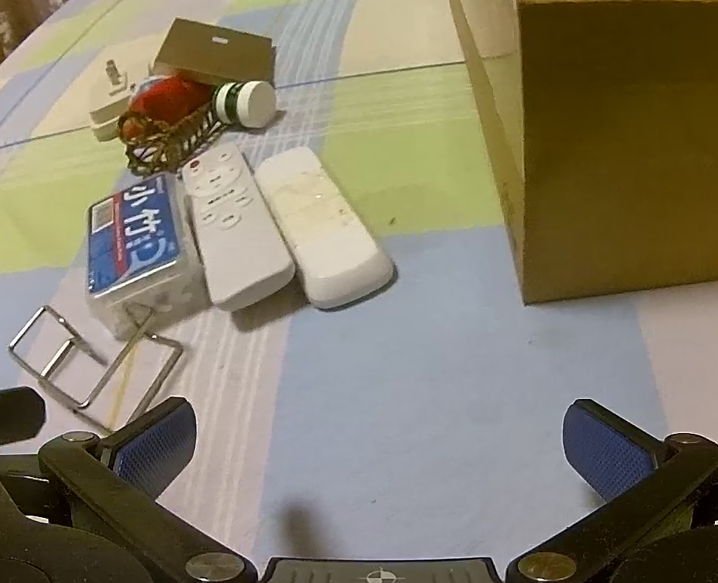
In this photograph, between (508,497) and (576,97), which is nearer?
(576,97)

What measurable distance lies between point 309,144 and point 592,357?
8.43 inches

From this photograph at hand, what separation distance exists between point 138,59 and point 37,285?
0.30 metres

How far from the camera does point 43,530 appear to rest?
5.9 centimetres

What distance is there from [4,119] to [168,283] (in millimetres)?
411

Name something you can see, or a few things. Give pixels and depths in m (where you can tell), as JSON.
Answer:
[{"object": "bent wire rack", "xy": [98, 362]}, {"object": "small white-and-green bottle", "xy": [246, 104], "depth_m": 0.344}, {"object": "braided cord", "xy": [167, 116]}, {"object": "blue label", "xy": [140, 252], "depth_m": 0.250}, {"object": "white plug adapter", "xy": [110, 108]}, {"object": "open cardboard box", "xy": [708, 78], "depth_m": 0.143}]

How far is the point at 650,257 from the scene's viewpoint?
0.20m

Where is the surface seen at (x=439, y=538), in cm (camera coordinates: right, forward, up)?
(2.6, 17.4, -8.2)

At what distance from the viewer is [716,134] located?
0.16 m

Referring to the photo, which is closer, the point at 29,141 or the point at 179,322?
the point at 179,322

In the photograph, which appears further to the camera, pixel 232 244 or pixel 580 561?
pixel 232 244

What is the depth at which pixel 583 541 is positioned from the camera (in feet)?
0.20

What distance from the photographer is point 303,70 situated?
0.41 m

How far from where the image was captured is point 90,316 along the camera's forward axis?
0.898ft

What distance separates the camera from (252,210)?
27.4cm

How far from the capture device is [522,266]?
0.709 ft

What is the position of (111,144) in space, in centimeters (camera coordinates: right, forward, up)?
(-19.0, 39.5, 11.0)

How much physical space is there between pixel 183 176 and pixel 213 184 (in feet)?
0.12
